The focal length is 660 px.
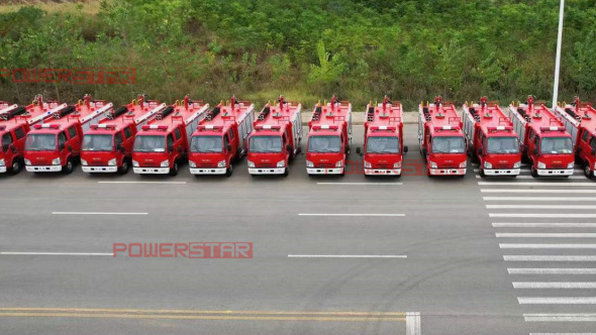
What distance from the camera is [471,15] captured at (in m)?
44.8

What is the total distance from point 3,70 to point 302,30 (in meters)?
17.6

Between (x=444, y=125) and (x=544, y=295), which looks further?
(x=444, y=125)

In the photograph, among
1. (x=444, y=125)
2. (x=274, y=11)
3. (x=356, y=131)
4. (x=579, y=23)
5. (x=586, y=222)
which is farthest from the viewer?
(x=274, y=11)

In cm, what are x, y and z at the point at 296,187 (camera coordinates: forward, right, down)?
(2354, -2, 70)

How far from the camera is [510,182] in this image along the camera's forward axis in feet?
77.1

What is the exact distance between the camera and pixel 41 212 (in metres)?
21.8

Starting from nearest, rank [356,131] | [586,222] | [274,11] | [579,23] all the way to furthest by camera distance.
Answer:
1. [586,222]
2. [356,131]
3. [579,23]
4. [274,11]

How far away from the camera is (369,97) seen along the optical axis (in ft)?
126

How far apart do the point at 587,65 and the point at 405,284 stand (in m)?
27.0

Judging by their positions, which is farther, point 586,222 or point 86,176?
point 86,176

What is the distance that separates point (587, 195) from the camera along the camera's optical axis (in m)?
21.5

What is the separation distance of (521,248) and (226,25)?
32.3 m

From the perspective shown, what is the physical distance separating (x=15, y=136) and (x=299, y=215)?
40.4 ft

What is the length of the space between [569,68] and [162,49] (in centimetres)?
2414

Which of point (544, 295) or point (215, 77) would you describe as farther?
point (215, 77)

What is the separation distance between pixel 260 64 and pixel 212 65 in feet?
10.0

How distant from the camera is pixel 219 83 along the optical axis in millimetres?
40542

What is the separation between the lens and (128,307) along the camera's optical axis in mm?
15068

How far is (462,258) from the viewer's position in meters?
16.7

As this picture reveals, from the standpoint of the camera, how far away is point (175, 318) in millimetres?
14458

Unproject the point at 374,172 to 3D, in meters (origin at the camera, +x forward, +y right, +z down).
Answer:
(23.63, 2.75, 0.16)

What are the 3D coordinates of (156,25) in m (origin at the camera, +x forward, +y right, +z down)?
(42.98, -8.76, -8.89)
